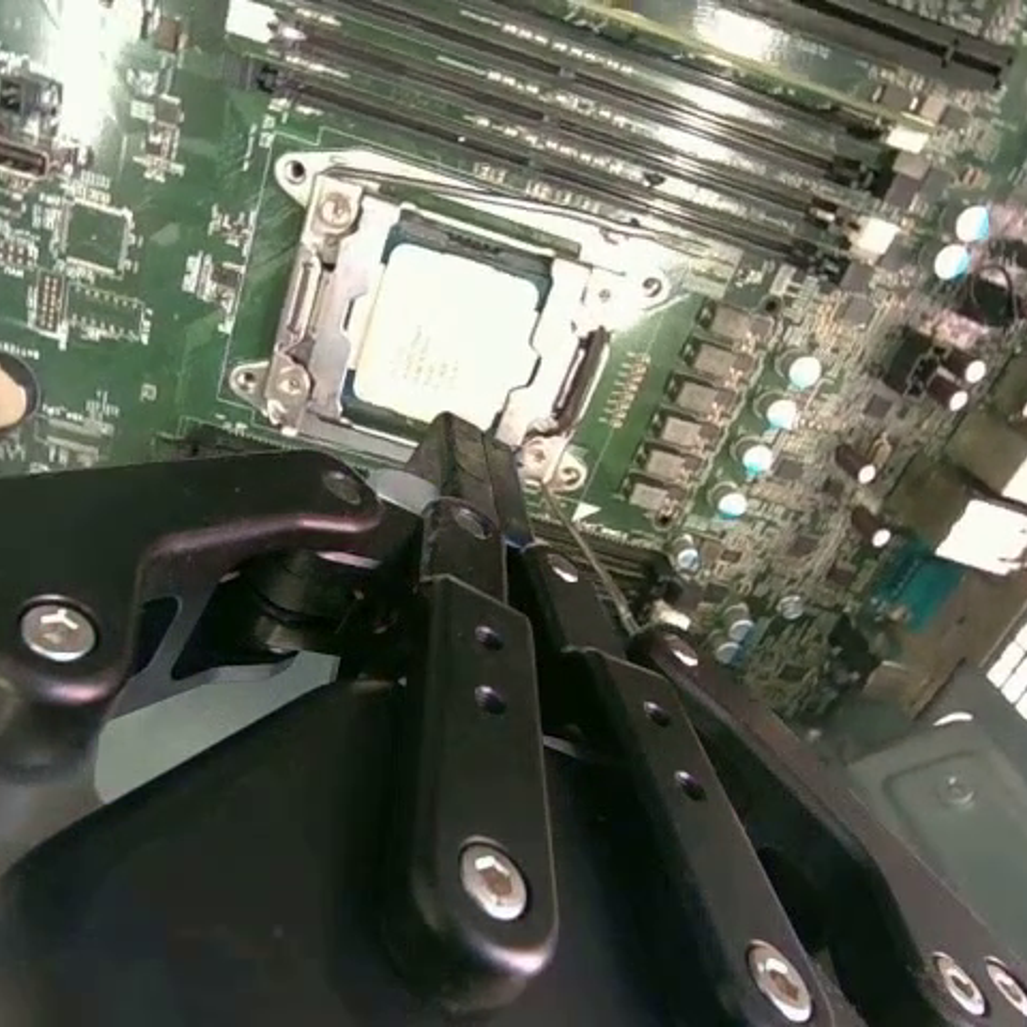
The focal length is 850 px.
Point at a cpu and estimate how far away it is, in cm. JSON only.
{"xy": [448, 345], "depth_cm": 21.9}
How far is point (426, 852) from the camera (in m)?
0.062
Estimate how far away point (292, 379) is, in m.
0.228
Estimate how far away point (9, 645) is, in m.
0.066
